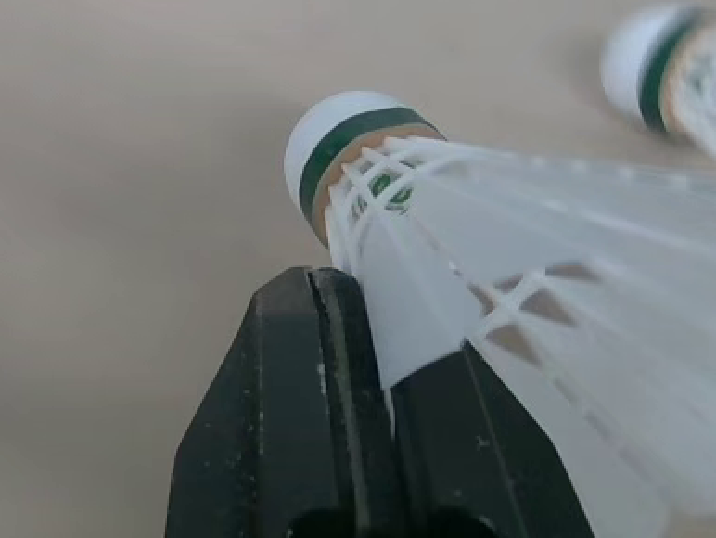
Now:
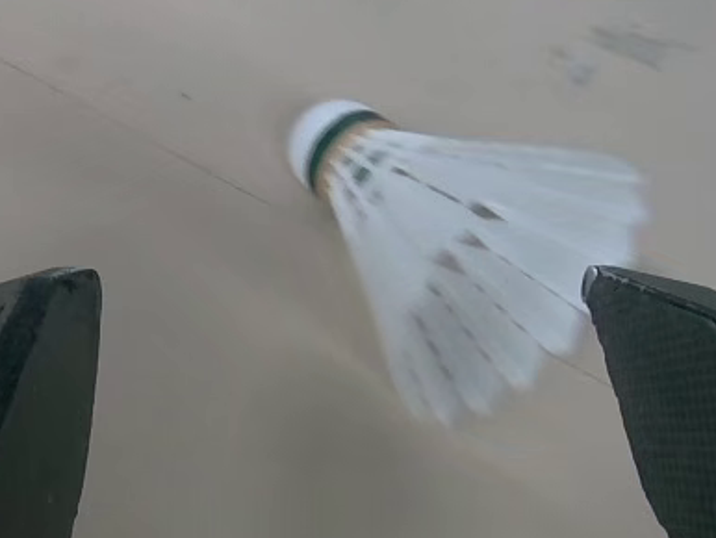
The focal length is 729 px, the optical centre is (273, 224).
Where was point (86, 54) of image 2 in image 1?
[365, 25]
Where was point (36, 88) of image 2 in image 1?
[329, 59]
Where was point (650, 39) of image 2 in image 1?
out of view
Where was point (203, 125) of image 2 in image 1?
[510, 74]
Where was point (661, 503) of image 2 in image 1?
on the gripper
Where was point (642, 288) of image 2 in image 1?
on the gripper
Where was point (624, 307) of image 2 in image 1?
on the gripper
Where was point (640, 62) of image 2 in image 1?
out of view
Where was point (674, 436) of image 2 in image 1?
on the gripper
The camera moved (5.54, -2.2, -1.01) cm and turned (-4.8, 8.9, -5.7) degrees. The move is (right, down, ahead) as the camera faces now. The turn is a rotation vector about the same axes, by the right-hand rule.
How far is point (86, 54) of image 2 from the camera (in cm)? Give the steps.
Same point in image 1: (365, 25)
Lens distortion: small
Corrected for the turn = (365, 25) rotated by (4.8, -8.9, 5.7) degrees = (275, -35)
Disparity in x = 275 - 86 = 189 px
Pixels from centre = 275 - 273 = 2 px
Depth = (focal length * move right - pixels from centre * move ahead) / disparity = (729 * 5.54 - 2 * (-1.01)) / 189 = (4038.66 - (-2.02)) / 189 = 4040.68 / 189 = 21.4 cm
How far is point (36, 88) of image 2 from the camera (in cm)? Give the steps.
Same point in image 1: (329, 59)
Lens distortion: small
Corrected for the turn = (329, 59) rotated by (4.8, -8.9, 5.7) degrees = (235, -5)
Disparity in x = 235 - 36 = 199 px
Pixels from centre = 235 - 273 = -38 px
Depth = (focal length * move right - pixels from centre * move ahead) / disparity = (729 * 5.54 - (-38) * (-1.01)) / 199 = (4038.66 - 38.38) / 199 = 4000.28 / 199 = 20.1 cm
